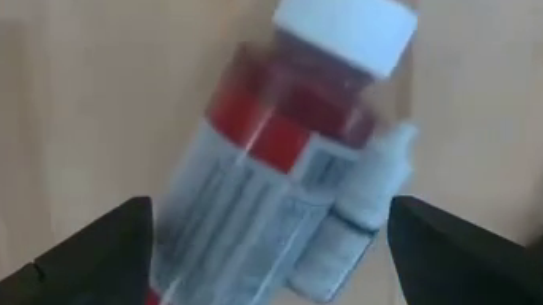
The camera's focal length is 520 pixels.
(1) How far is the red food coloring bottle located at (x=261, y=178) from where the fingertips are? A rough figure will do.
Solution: 1 cm
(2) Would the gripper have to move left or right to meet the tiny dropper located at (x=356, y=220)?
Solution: Right
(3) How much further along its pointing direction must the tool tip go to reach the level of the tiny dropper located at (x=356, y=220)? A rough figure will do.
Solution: 1 cm
